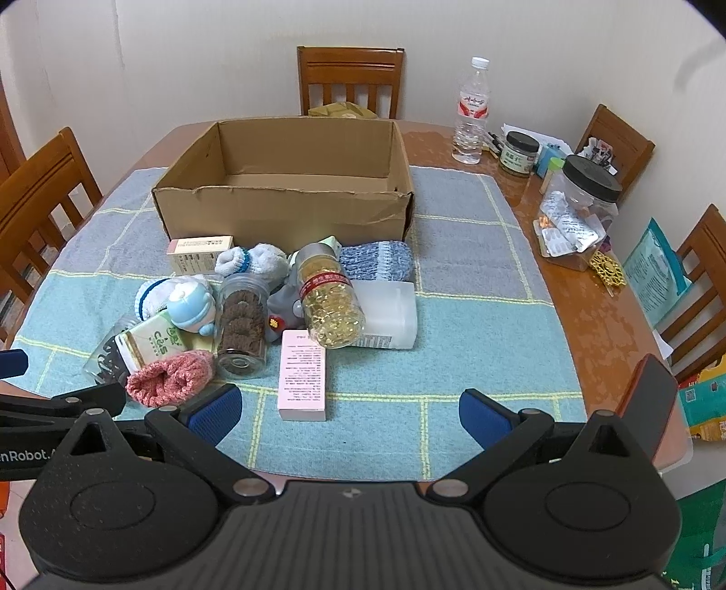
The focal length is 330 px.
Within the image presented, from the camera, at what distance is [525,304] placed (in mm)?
366

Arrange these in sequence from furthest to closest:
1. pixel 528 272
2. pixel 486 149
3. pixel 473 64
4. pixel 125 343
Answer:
pixel 486 149
pixel 473 64
pixel 528 272
pixel 125 343

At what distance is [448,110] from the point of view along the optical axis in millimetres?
1126

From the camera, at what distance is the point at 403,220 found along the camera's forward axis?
33.9cm

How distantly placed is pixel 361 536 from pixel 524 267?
43.8 centimetres

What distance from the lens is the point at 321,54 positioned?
931 millimetres

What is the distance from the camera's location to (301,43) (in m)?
0.927

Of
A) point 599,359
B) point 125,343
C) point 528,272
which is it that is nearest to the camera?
point 125,343

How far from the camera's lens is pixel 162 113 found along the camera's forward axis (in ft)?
3.606

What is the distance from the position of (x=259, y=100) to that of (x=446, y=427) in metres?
1.323

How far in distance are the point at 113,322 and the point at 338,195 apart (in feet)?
0.968

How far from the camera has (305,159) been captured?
19.58 inches

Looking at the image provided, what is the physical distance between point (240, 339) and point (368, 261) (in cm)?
15.0

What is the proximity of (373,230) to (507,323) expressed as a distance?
0.179m

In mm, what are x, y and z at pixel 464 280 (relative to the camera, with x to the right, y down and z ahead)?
(133, -36, 386)

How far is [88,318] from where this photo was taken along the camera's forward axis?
12.78 inches

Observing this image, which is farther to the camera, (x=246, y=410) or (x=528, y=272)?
(x=528, y=272)

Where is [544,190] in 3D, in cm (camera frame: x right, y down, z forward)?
(36.6, -22.9, 53.7)

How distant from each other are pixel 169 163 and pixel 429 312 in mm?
592

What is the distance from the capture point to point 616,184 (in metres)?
0.322

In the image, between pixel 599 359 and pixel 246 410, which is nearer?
pixel 246 410

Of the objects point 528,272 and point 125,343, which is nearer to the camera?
point 125,343

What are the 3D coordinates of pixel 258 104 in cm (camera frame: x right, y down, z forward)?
(-36.9, -81.6, 112.0)
